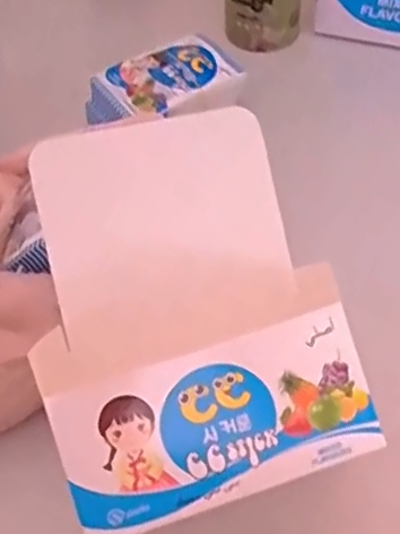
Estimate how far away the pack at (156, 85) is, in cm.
53.3
